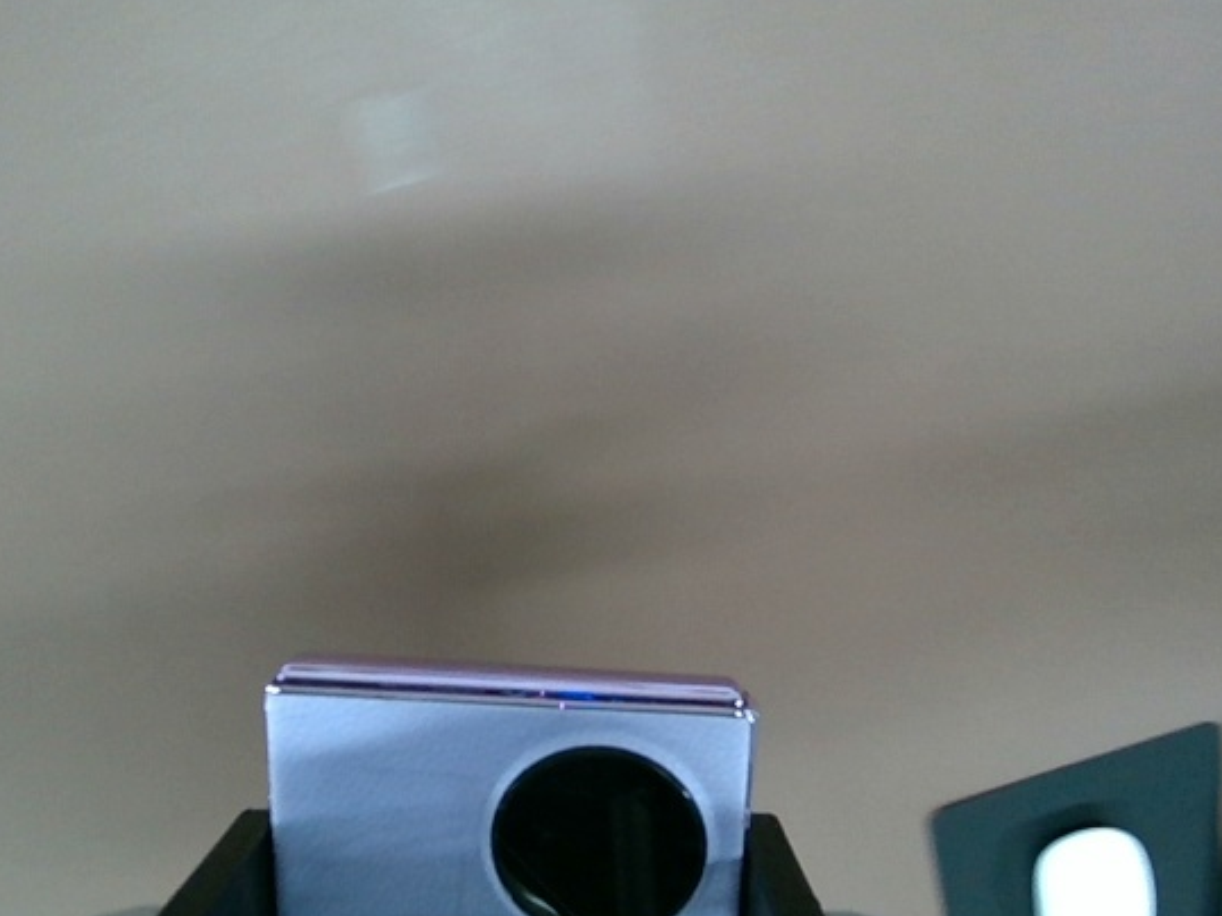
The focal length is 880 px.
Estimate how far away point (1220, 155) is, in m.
0.335
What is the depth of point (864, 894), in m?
0.476
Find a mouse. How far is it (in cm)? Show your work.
Position in the image: (1093, 887)
Edges: (1034, 901), (1155, 901)
Size in the image = 1155 - 1034 = 121 px
Real size ~ 6.5 cm
Depth = focal length * real size / size in the image = 880 * 6.5 / 121 = 47.3 cm
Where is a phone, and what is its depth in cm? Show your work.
Position in the image: (508, 842)
Edges: (275, 851), (742, 851)
Size in the image = 742 - 275 = 467 px
Real size ~ 7.3 cm
Depth = focal length * real size / size in the image = 880 * 7.3 / 467 = 13.8 cm
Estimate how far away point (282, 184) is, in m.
0.305
